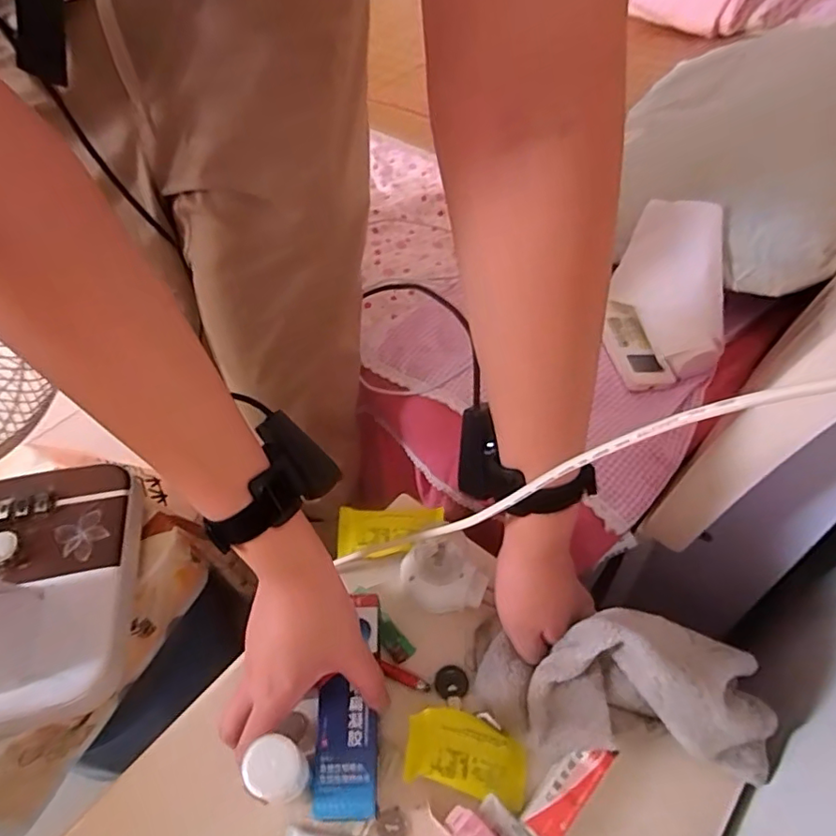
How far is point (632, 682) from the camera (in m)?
0.360
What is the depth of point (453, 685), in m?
0.459
